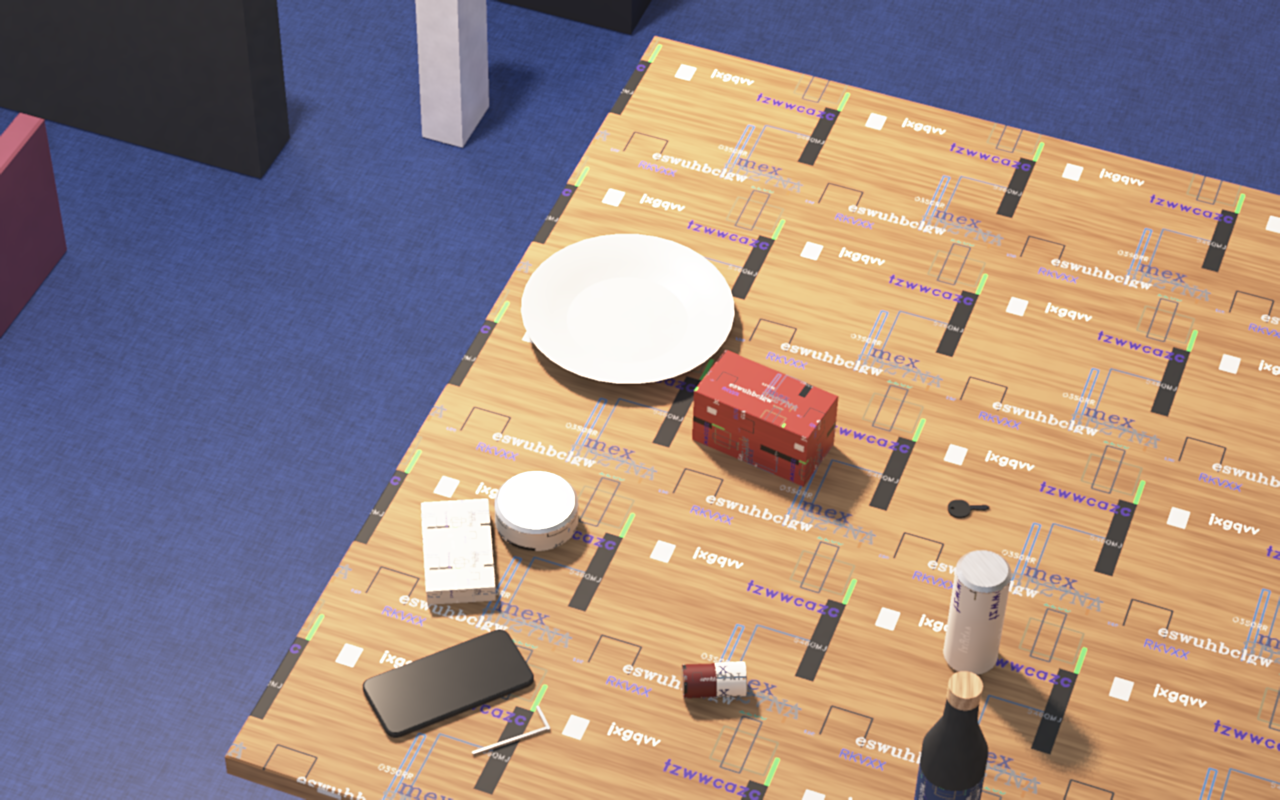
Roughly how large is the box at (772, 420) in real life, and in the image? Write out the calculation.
Actual size ≈ 15.6 cm
Endpoints: (696, 388), (832, 446)
Size in the image = √((832 − 696)² + (446 − 388)²) = 148 px
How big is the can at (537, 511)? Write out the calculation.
Actual size ≈ 8.3 cm
Endpoints: (495, 511), (577, 511)
Size in the image = 577 − 495 = 82 px
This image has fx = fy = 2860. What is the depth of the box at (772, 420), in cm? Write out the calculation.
Distance = focal length × actual size ÷ size in the image = 2860 × 15.6 ÷ 148 = 301.5 cm
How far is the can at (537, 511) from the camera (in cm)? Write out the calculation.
Distance = focal length × actual size ÷ size in the image = 2860 × 8.3 ÷ 82 = 289.5 cm
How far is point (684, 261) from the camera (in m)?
3.174
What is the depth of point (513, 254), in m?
4.533
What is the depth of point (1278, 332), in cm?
313.9
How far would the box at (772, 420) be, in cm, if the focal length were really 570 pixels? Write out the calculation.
Distance = focal length × actual size ÷ size in the image = 570 × 15.6 ÷ 148 = 60.1 cm
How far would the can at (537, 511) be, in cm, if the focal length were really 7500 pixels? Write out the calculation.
Distance = focal length × actual size ÷ size in the image = 7500 × 8.3 ÷ 82 = 759.1 cm
